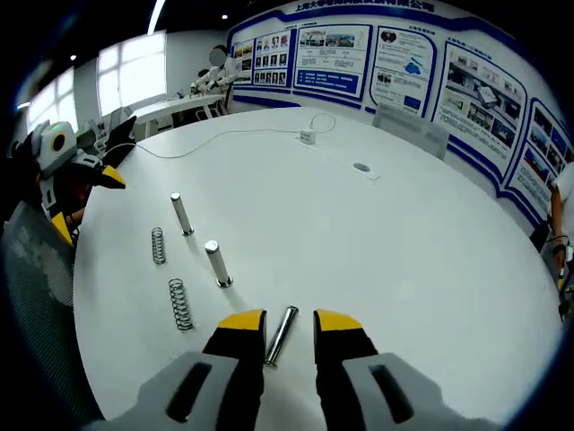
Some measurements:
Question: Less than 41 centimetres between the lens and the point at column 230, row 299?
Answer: yep

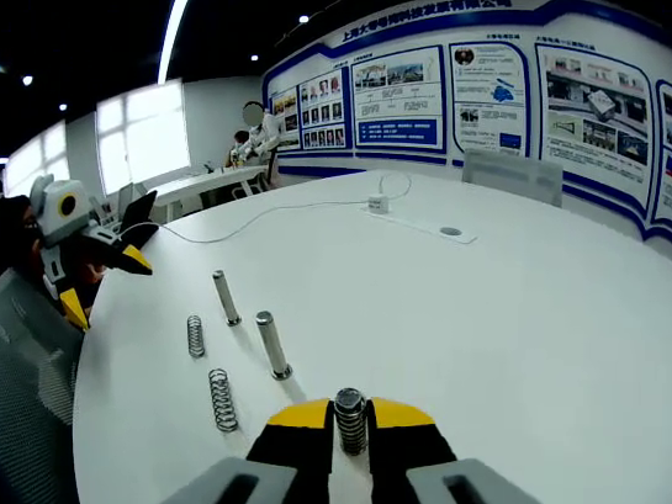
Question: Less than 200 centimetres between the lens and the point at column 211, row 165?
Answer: nope

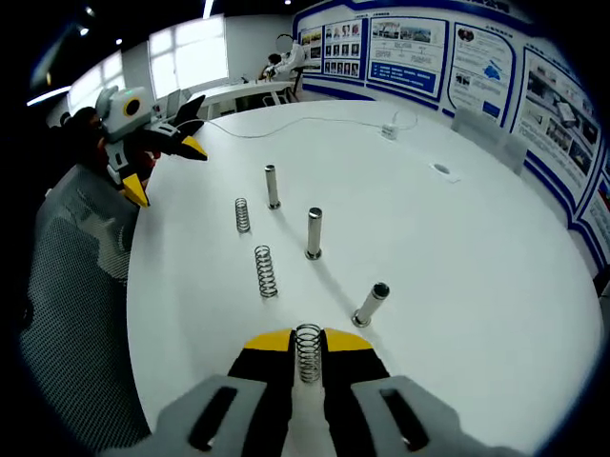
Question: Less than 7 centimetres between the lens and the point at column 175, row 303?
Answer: nope

